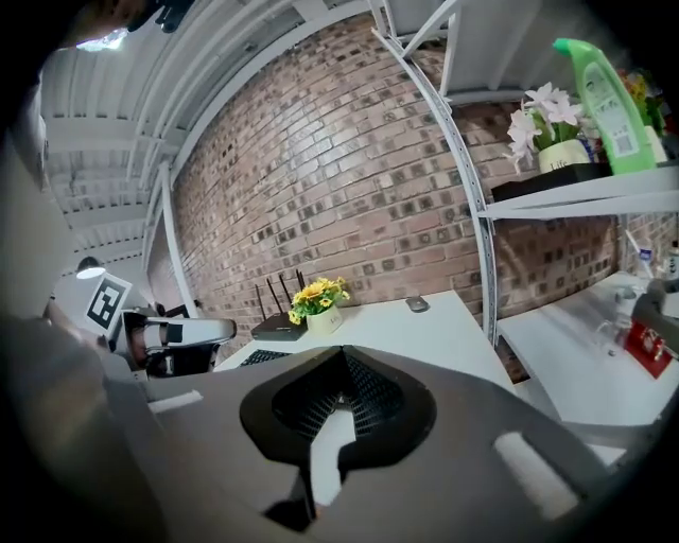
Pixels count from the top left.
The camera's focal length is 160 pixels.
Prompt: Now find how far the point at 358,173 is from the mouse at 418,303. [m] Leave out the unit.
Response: 0.516

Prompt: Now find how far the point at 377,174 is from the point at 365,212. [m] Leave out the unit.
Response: 0.150

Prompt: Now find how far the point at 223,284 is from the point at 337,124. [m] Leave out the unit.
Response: 1.273

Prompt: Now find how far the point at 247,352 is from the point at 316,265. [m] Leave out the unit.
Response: 0.451

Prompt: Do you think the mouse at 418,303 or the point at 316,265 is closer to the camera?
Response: mouse at 418,303

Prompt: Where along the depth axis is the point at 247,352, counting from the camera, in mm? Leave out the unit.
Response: 501

